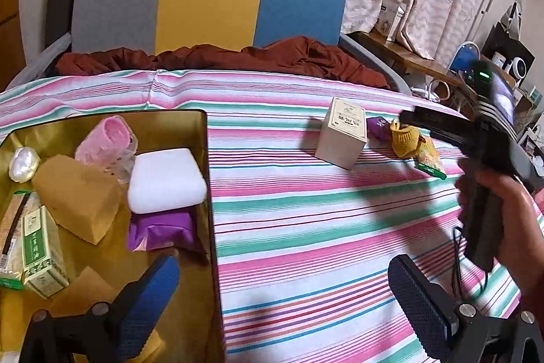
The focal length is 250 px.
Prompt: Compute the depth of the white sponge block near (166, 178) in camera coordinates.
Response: 17.1 cm

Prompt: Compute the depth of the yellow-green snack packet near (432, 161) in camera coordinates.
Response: 36.1 cm

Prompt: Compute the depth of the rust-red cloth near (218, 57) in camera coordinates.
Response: 43.8 cm

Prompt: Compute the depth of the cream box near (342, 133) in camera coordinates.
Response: 28.3 cm

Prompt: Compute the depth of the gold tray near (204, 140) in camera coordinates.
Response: 20.9 cm

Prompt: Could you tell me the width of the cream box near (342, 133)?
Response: 5.7 cm

